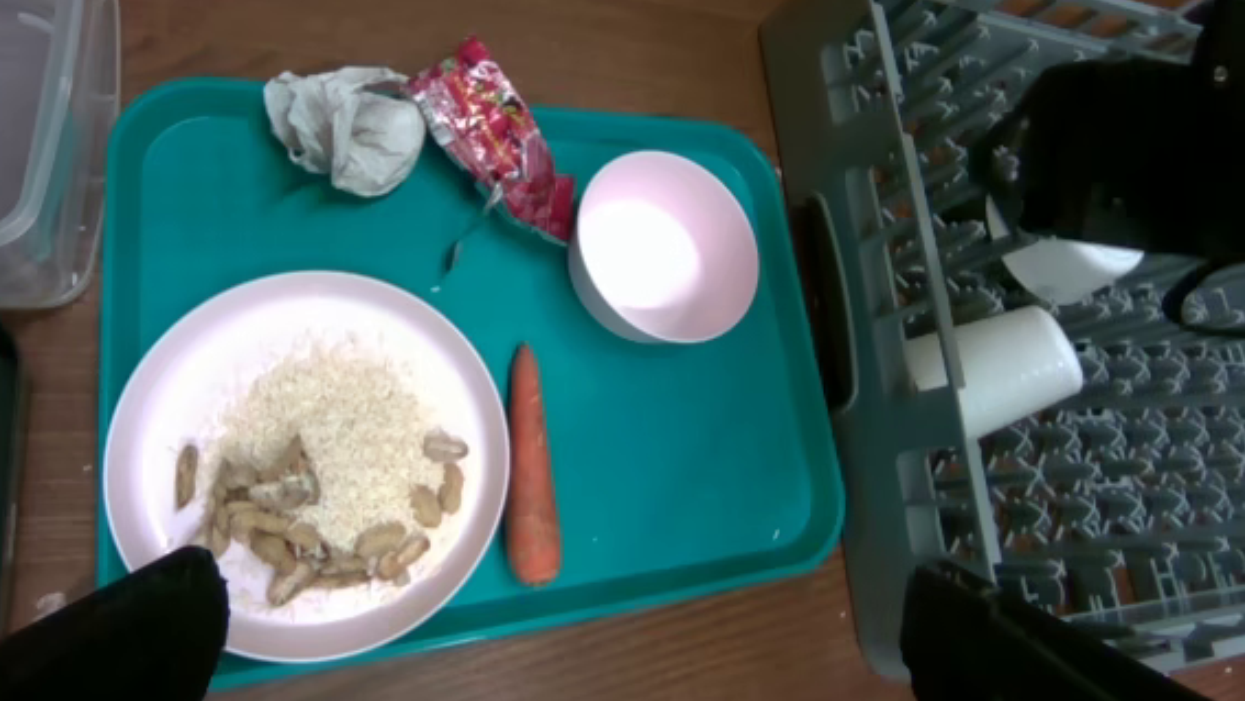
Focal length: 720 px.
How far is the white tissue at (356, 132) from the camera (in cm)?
37.2
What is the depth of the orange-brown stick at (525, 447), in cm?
38.7
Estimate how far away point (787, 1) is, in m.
0.538
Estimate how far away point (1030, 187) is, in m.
0.292
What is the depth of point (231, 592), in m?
0.328
